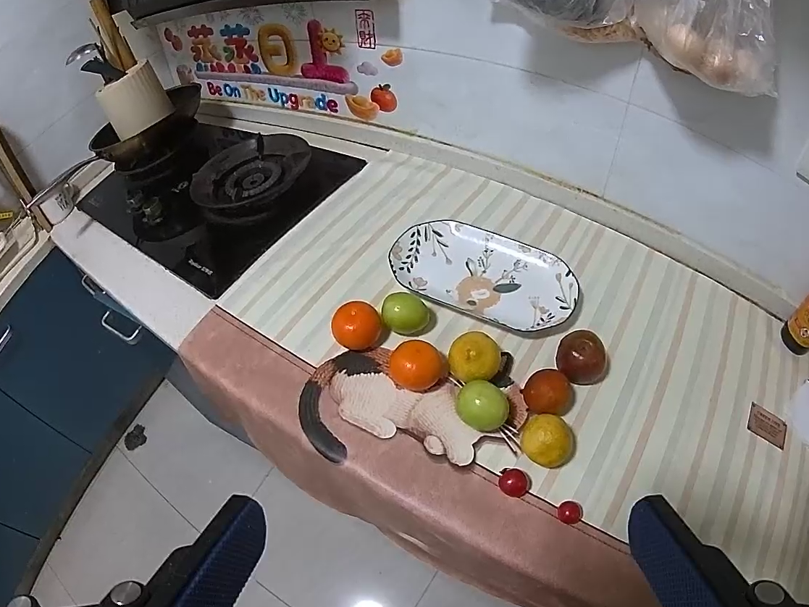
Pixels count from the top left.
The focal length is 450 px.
What distance is the oval patterned plate at x=500, y=279 from the camera at?
Options: 962 mm | 1461 mm | 417 mm | 633 mm
-> 633 mm
What would a ruler say the oval patterned plate at x=500, y=279 is, lengthwise?
Options: 176 mm | 281 mm | 110 mm | 69 mm
-> 281 mm
Based on this photo, what's the distance between the lemon at x=548, y=440 and the gas stove at x=258, y=185?
Options: 694 mm | 208 mm | 380 mm | 114 mm
-> 694 mm
How far off is the gas stove at x=258, y=185 from whoever took this picture?
Options: 1208 mm | 748 mm
-> 748 mm
